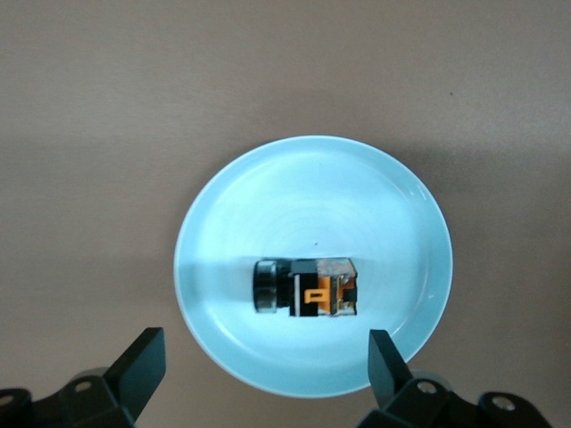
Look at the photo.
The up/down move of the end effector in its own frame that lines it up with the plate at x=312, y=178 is 82 mm up.
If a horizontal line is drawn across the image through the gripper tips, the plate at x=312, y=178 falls above it.
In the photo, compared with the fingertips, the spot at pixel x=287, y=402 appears lower.
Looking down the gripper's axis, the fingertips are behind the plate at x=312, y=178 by 73 mm.
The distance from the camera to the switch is 216 mm.
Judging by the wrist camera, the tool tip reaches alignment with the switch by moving up.
